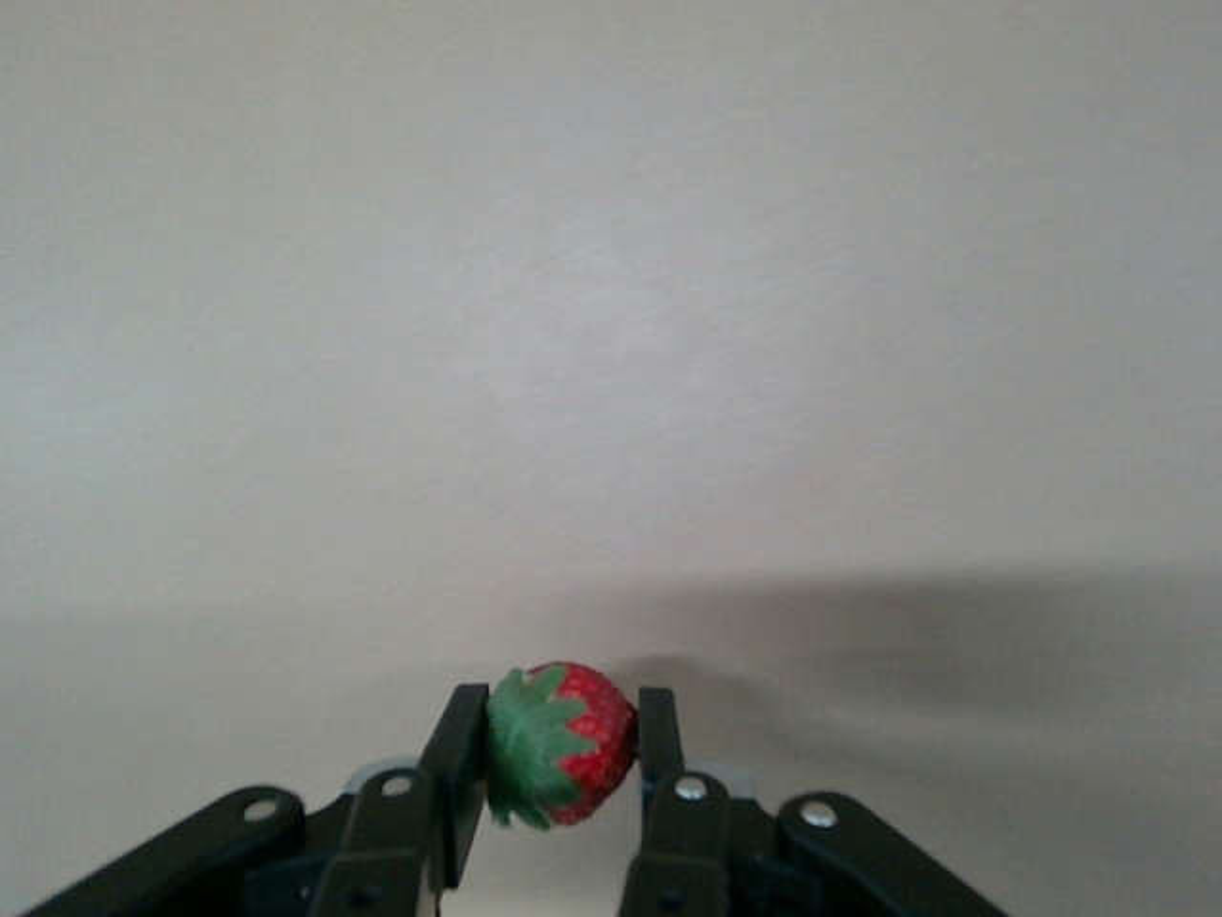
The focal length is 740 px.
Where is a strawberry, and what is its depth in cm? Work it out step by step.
Location: (564, 742)
Opposite edges: (561, 661), (561, 826)
Apparent span = 826 - 661 = 165 px
Real span ~ 2.9 cm
Depth = focal length * real span / apparent span = 740 * 2.9 / 165 = 13.0 cm
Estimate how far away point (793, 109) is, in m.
0.183
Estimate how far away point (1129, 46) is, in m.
0.170
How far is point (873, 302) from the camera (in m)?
0.180
